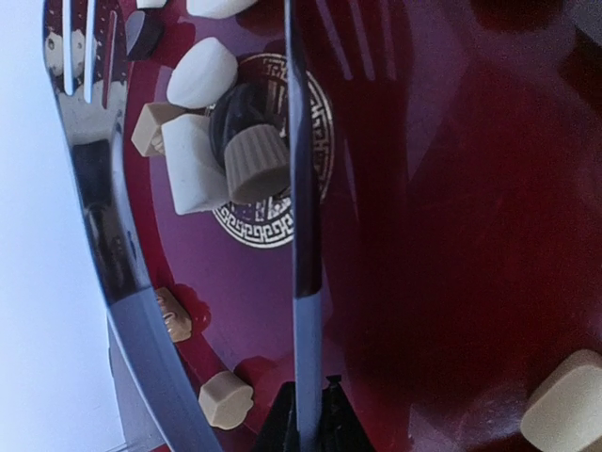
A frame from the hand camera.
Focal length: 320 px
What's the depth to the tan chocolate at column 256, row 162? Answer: The tan chocolate at column 256, row 162 appears at a camera distance of 8.8 cm.
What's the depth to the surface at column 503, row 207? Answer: The surface at column 503, row 207 appears at a camera distance of 6.4 cm.
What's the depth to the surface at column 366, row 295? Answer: The surface at column 366, row 295 appears at a camera distance of 9.2 cm.
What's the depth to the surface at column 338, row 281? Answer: The surface at column 338, row 281 appears at a camera distance of 9.7 cm.
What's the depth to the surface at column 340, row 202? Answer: The surface at column 340, row 202 appears at a camera distance of 9.3 cm.
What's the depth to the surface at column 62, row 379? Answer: The surface at column 62, row 379 appears at a camera distance of 35.2 cm.
